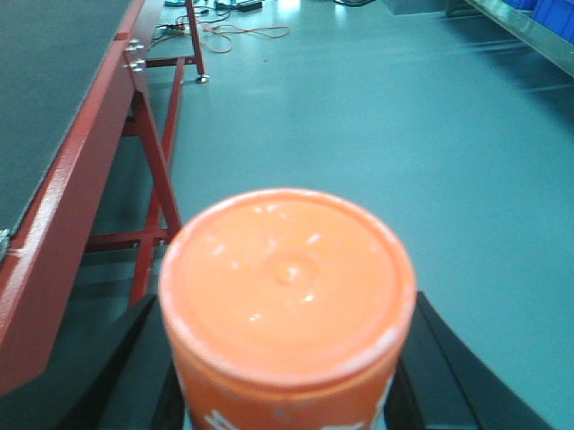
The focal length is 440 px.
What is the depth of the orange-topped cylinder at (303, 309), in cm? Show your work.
True size ~ 4.9 cm
Opposite edges: (161, 309), (413, 309)
Size in pixels = 413 - 161 = 252 px
Distance from the camera = focal length * true size / size in pixels = 440 * 4.9 / 252 = 8.6 cm
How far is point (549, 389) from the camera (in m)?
1.138
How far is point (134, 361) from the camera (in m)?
0.096
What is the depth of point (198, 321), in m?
0.083
